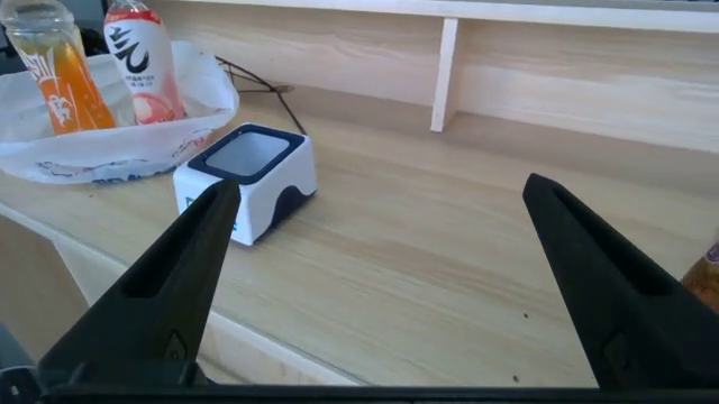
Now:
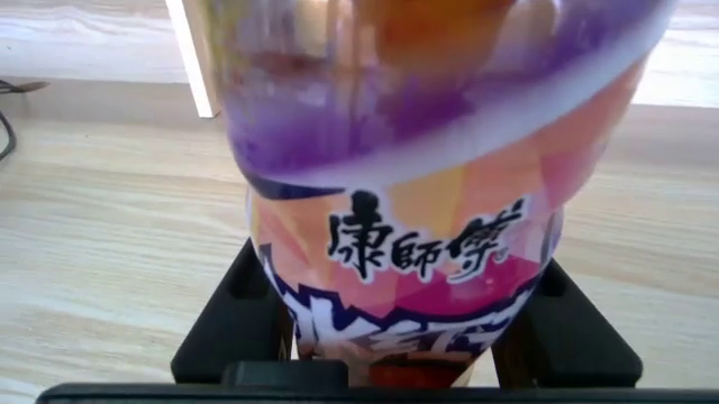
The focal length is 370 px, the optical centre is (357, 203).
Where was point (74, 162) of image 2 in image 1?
[353, 150]
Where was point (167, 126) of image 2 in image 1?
[405, 132]
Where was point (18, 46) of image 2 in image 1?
[279, 59]
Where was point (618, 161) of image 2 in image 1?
out of view
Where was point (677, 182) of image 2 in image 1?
out of view
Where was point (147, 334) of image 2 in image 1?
[482, 268]
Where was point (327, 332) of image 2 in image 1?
out of view
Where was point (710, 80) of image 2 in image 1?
out of view
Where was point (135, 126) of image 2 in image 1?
[379, 129]
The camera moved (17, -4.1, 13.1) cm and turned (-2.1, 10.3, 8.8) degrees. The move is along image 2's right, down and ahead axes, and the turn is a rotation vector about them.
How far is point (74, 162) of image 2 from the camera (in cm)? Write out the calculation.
Same point in image 1: (353, 150)
Lens distortion: small
Without the rotation = (353, 150) rotated by (2.1, -10.3, -8.8) degrees = (276, 141)
Parallax in x = 276 - 74 = 202 px
Pixels from centre = 276 - 357 = -81 px
Depth = (focal length * move right - pixels from centre * move ahead) / parallax = (370 * 17 - (-81) * 13.1) / 202 = (6290 - (-1061.1)) / 202 = 7351.1 / 202 = 36.4 cm
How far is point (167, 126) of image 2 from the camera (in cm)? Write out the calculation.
Same point in image 1: (405, 132)
Lens distortion: small
Without the rotation = (405, 132) rotated by (2.1, -10.3, -8.8) degrees = (326, 117)
Parallax in x = 326 - 167 = 159 px
Pixels from centre = 326 - 357 = -31 px
Depth = (focal length * move right - pixels from centre * move ahead) / parallax = (370 * 17 - (-31) * 13.1) / 159 = (6290 - (-406.1)) / 159 = 6696.1 / 159 = 42.1 cm
